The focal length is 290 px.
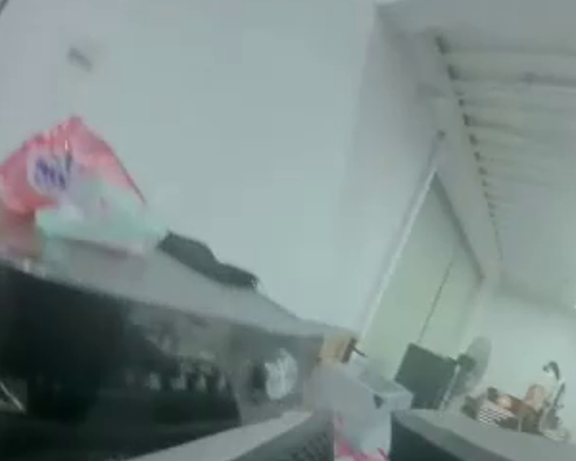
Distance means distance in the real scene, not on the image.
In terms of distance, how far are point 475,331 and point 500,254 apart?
6.255 feet

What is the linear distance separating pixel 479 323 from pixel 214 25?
21.489 ft

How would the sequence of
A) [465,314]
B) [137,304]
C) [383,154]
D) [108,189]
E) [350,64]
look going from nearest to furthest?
[137,304]
[108,189]
[350,64]
[383,154]
[465,314]

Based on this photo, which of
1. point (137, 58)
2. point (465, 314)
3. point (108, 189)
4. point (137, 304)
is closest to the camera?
point (137, 304)

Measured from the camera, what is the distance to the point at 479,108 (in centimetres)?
197.3

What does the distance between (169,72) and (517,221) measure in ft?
13.346

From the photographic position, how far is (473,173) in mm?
2648

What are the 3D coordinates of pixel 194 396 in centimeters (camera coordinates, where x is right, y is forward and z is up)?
(-11.5, 30.5, -18.4)

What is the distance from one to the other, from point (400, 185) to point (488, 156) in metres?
1.306

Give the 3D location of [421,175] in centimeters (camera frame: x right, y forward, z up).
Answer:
(103.7, 214.5, 46.5)

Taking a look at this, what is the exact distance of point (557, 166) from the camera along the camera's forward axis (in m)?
1.875

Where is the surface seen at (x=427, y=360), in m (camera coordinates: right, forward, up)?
(1.228, 2.239, -1.177)

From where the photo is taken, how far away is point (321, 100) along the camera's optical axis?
136.6cm

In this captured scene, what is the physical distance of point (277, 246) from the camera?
139.7 centimetres

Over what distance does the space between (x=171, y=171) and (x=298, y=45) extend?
0.764 m

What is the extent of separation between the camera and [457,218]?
3.299 m

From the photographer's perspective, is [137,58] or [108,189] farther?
[137,58]

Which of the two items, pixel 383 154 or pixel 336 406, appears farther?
pixel 383 154

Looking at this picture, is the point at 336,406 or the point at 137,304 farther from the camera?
the point at 336,406

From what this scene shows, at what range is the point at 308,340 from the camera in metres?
0.425

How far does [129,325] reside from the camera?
0.259m

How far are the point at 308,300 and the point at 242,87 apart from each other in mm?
1101

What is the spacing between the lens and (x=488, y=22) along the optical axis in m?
1.095
